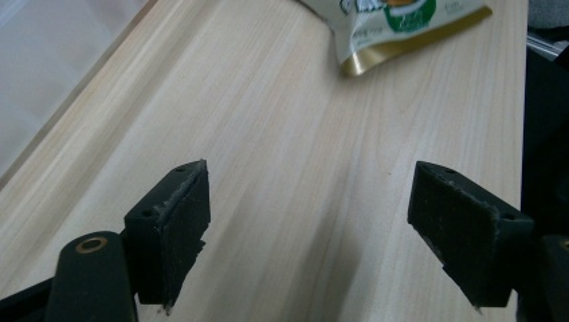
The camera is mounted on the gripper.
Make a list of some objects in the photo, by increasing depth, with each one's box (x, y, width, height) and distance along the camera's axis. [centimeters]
translucent white plastic bin: [0, 0, 148, 177]; 10.9 cm
green and gold snack bag: [301, 0, 190, 76]; 15.2 cm

